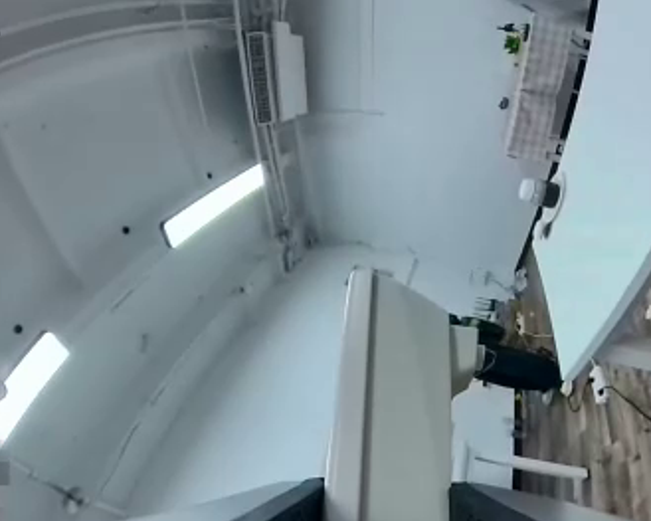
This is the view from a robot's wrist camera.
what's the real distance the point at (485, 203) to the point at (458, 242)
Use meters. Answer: 0.598
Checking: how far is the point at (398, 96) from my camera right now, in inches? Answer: 111.9
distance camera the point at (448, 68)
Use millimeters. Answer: 2501
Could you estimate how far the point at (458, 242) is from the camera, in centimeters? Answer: 338.0
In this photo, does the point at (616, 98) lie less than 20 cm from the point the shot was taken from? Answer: no
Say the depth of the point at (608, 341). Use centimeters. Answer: 35.7
